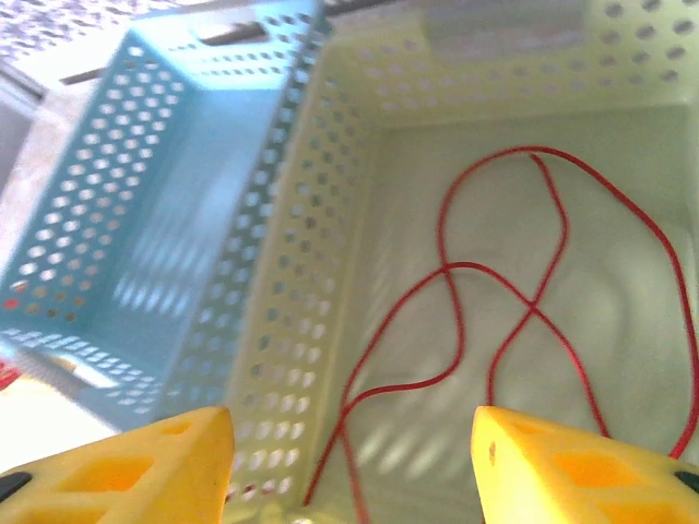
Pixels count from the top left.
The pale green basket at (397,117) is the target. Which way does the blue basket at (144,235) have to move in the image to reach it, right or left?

right

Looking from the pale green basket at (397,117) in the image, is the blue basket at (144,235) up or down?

down

